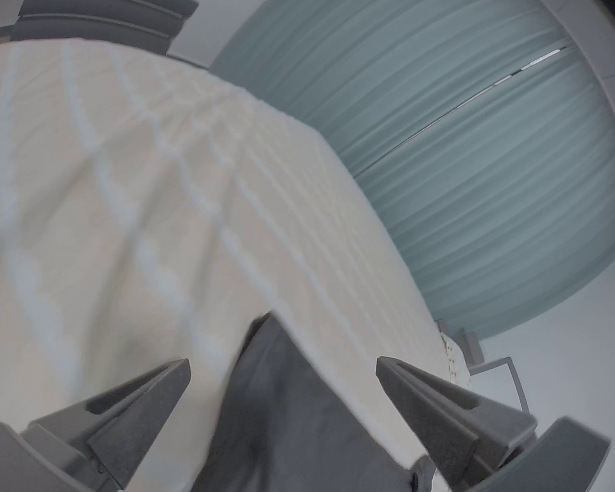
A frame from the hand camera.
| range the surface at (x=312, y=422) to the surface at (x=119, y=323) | 15 centimeters. |
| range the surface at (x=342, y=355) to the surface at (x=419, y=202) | 131 centimeters. |
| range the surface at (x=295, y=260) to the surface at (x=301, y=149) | 43 centimeters. |
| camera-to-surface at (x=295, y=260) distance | 24 centimeters. |
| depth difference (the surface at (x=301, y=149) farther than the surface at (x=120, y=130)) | 44 centimeters. |
